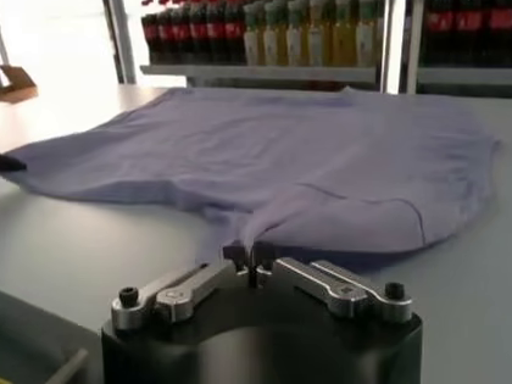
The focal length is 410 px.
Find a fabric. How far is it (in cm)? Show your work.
Position in the image: (349, 171)
Edges: (15, 150), (488, 179)
Size in pixels = sqrt((488 - 15)^2 + (179 - 150)^2) = 474 px
Actual size ≈ 54.6 cm
Distance = focal length * actual size / size in pixels = 410 * 54.6 / 474 = 47.2 cm
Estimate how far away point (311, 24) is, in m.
1.204
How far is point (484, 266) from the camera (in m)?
0.295
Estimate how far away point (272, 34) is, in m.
1.267
